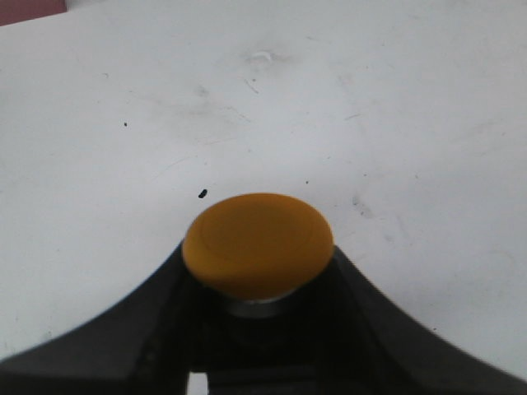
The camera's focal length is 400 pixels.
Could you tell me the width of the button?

3.7 cm

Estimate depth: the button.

9.9 cm

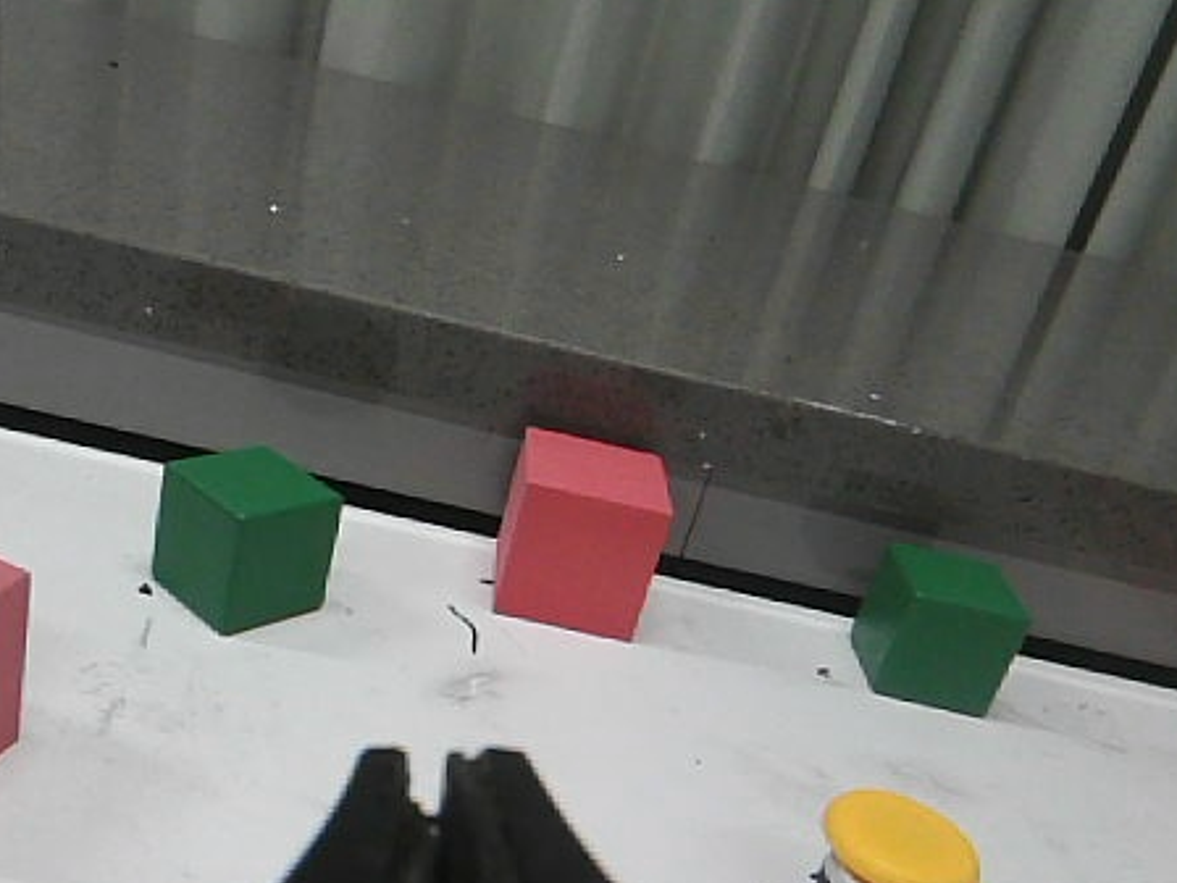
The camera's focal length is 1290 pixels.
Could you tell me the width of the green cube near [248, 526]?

6.3 cm

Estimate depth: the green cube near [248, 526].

44.5 cm

